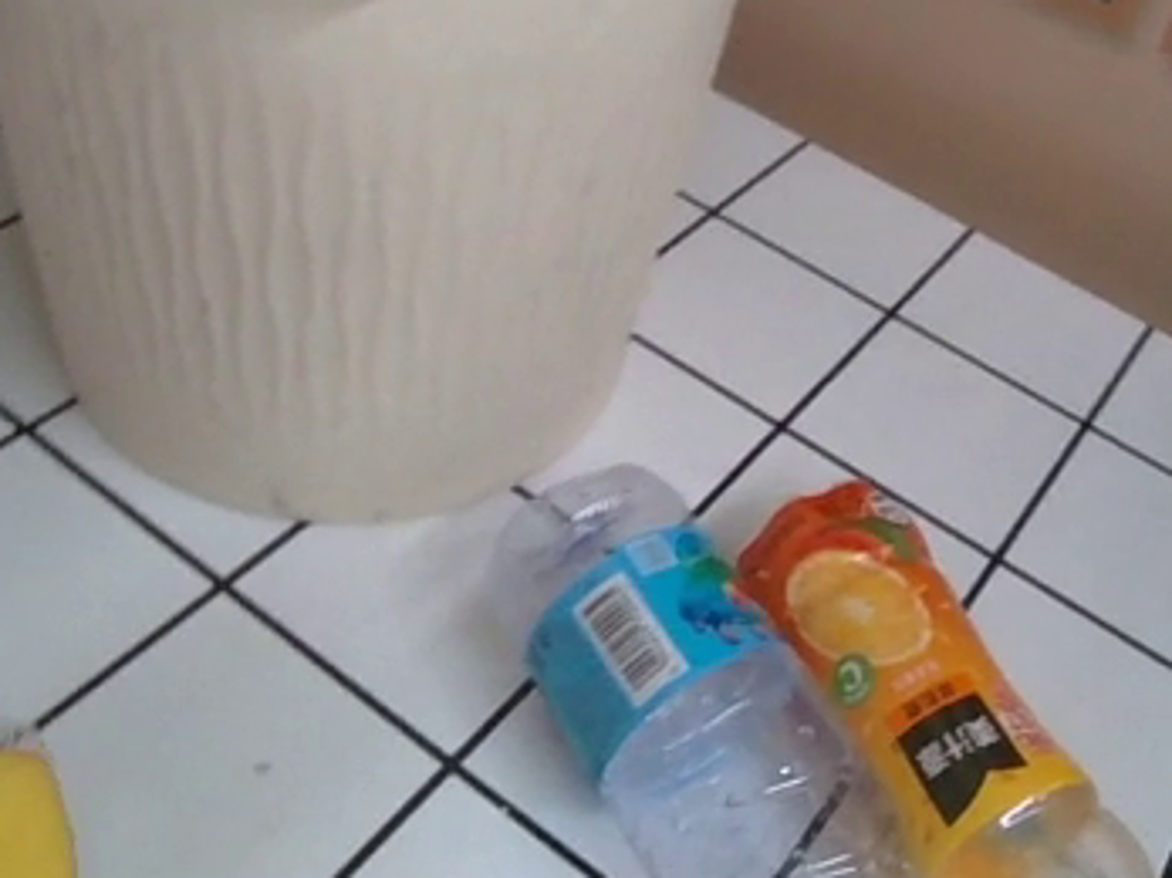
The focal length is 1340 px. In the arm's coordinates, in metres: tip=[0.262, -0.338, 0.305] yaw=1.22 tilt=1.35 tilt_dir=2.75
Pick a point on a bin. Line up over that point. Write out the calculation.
Bin: pixel (342, 160)
Going straight down, the gripper lands: below the picture
Offset right in the picture ~ -0.078 m
Offset up in the picture ~ 0.248 m
Picture right, in the arm's axes = (cos(yaw), sin(yaw)) = (cos(1.22), sin(1.22)) = (0.344, 0.939)
Picture up, in the arm's axes = (-sin(yaw), cos(yaw)) = (-0.939, 0.344)
Move = offset right * picture right + offset up * picture up = -0.078 * (0.344, 0.939) + 0.248 * (-0.939, 0.344) = (-0.260, 0.012) m
Goal = tip + move = (0.262, -0.338) + (-0.260, 0.012) = (0.002, -0.326) m
Distance to move = sqrt((-0.260)**2 + 0.012**2) = 0.260 m
Lined up already (within 0.02 m)? 0.260 >= 0.02, so no
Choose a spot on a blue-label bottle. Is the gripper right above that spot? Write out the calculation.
Blue-label bottle: pixel (707, 768)
Going straight down, the gripper lands: below the picture
Offset right in the picture ~ 0.044 m
Offset up in the picture ~ 0.159 m
Picture right, in the arm's axes = (cos(yaw), sin(yaw)) = (cos(1.22), sin(1.22)) = (0.344, 0.939)
Picture up, in the arm's axes = (-sin(yaw), cos(yaw)) = (-0.939, 0.344)
Move = offset right * picture right + offset up * picture up = 0.044 * (0.344, 0.939) + 0.159 * (-0.939, 0.344) = (-0.134, 0.096) m
Goal = tip + move = (0.262, -0.338) + (-0.134, 0.096) = (0.128, -0.242) m
Distance to move = sqrt((-0.134)**2 + 0.096**2) = 0.165 m
Lined up (within 0.02 m)? 0.165 >= 0.02, so no
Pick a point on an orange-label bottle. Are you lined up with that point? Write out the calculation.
Orange-label bottle: pixel (984, 818)
Going straight down, the gripper lands: below the picture
Offset right in the picture ~ 0.121 m
Offset up in the picture ~ 0.151 m
Picture right, in the arm's axes = (cos(yaw), sin(yaw)) = (cos(1.22), sin(1.22)) = (0.344, 0.939)
Picture up, in the arm's axes = (-sin(yaw), cos(yaw)) = (-0.939, 0.344)
Move = offset right * picture right + offset up * picture up = 0.121 * (0.344, 0.939) + 0.151 * (-0.939, 0.344) = (-0.100, 0.166) m
Goal = tip + move = (0.262, -0.338) + (-0.100, 0.166) = (0.162, -0.172) m
Distance to move = sqrt((-0.100)**2 + 0.166**2) = 0.194 m
Lined up (within 0.02 m)? 0.194 >= 0.02, so no
